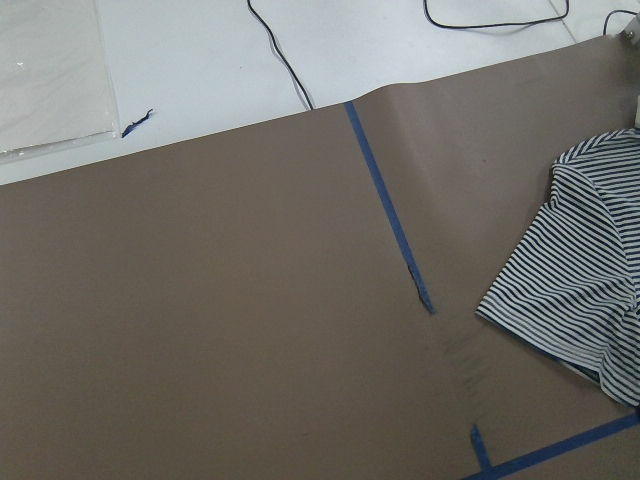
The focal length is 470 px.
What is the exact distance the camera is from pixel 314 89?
0.662 metres

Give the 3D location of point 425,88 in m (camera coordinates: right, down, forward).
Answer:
(0.122, -0.179, 0.541)

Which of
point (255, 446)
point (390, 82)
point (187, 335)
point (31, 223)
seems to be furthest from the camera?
point (390, 82)

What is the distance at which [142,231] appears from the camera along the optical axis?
46.9 cm

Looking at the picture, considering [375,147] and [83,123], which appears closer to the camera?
[375,147]

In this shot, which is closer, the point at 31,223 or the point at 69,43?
the point at 31,223

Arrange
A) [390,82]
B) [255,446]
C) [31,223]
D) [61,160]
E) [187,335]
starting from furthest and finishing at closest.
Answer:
1. [390,82]
2. [61,160]
3. [31,223]
4. [187,335]
5. [255,446]

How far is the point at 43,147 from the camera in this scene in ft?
2.005

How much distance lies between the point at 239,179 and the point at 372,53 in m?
0.332

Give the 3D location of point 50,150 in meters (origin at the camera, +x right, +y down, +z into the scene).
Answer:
(-0.354, -0.121, 0.609)

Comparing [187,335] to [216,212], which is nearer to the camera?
[187,335]

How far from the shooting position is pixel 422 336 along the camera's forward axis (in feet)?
1.453

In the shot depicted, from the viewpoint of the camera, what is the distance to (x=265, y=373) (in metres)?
0.426

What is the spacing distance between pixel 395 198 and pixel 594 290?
217 mm

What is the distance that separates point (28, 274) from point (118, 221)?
97 millimetres

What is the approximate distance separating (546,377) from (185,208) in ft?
1.274

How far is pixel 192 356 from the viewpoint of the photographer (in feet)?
1.407

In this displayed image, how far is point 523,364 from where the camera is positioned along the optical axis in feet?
1.435

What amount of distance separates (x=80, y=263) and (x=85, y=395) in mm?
126

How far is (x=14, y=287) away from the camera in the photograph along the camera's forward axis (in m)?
0.445

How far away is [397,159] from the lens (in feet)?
1.667

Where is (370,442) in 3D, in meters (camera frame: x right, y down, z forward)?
(0.044, 0.176, 0.409)

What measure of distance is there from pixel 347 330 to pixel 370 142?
8.24 inches
